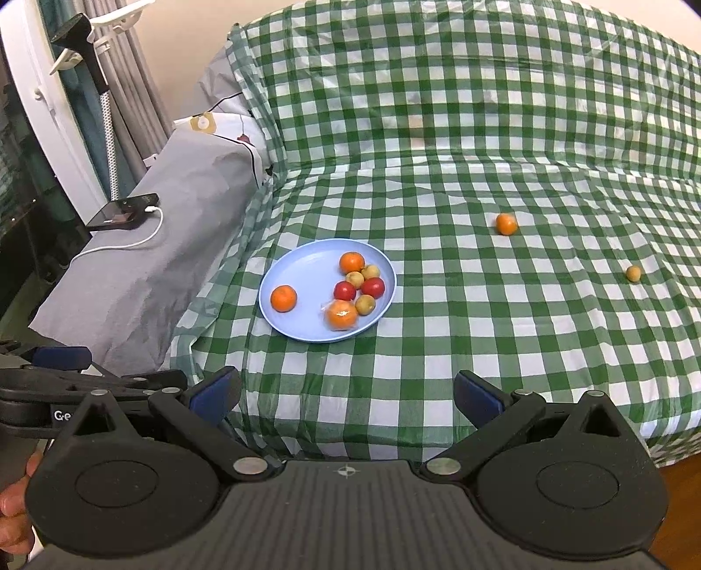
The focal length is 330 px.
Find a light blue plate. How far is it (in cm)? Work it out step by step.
Position in the image: (310, 270)
Endpoints: (262, 314), (392, 267)
Size in pixels = √((392 − 262)² + (314 − 267)²) = 138 px
True size ≈ 19.3 cm
Depth = focal length × true size ÷ size in pixels = 330 × 19.3 ÷ 138 = 46.2 cm
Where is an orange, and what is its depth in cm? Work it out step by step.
Position in the image: (283, 297)
Endpoints: (283, 285), (283, 311)
Size in pixels = 311 − 285 = 26 px
True size ≈ 3.7 cm
Depth = focal length × true size ÷ size in pixels = 330 × 3.7 ÷ 26 = 47.0 cm
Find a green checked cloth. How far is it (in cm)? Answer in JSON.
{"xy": [410, 123], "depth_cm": 67.1}
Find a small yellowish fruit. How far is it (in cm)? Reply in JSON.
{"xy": [354, 278], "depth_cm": 46.0}
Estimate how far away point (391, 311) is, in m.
0.435
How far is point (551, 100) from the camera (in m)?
0.549
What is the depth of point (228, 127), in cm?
66.2
